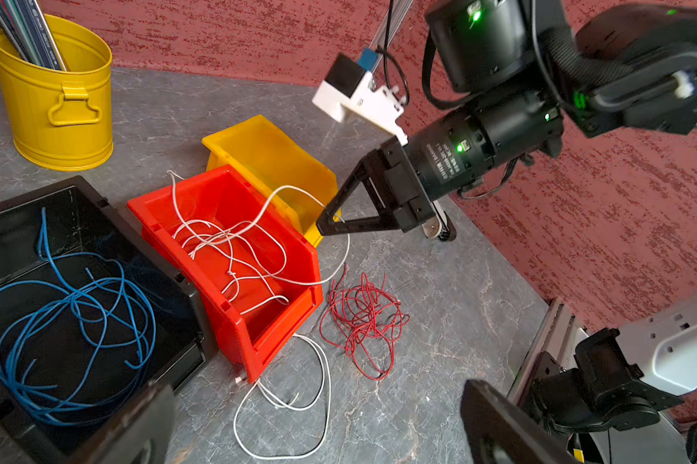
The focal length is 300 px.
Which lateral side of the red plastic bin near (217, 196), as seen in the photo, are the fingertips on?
Right
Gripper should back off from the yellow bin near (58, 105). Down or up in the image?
Down
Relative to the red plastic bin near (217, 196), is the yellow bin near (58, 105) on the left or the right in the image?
Left
